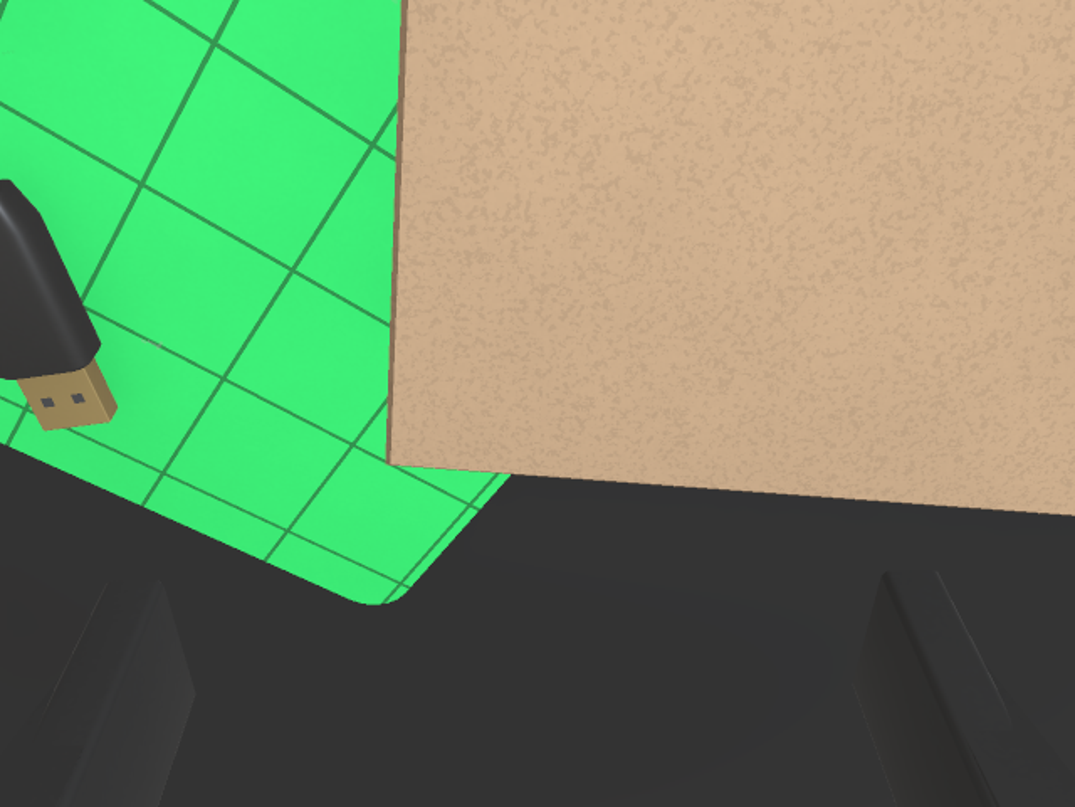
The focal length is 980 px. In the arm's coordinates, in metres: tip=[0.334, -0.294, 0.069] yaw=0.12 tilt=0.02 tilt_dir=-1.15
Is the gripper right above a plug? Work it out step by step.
Plug: at (46, 323)
Where the gripper would land: (519, 363)
Error right in the picture ≈ -0.074 m
Error up in the picture ≈ 0.015 m
Picture right, in the arm's axes = (cos(yaw), sin(yaw)) = (cos(0.12), sin(0.12)) = (0.993, 0.120)
Picture up, in the arm's axes = (-sin(yaw), cos(yaw)) = (-0.120, 0.993)
Move = error right × picture right + error up × picture up = -0.074 × (0.993, 0.120) + 0.015 × (-0.120, 0.993) = (-0.075, 0.006) m
Goal = tip + move = (0.334, -0.294) + (-0.075, 0.006) = (0.259, -0.288) m
Distance to move = √((-0.075)² + 0.006²) = 0.075 m
Lined up (within 0.02 m)? 0.075 ≥ 0.02, so no
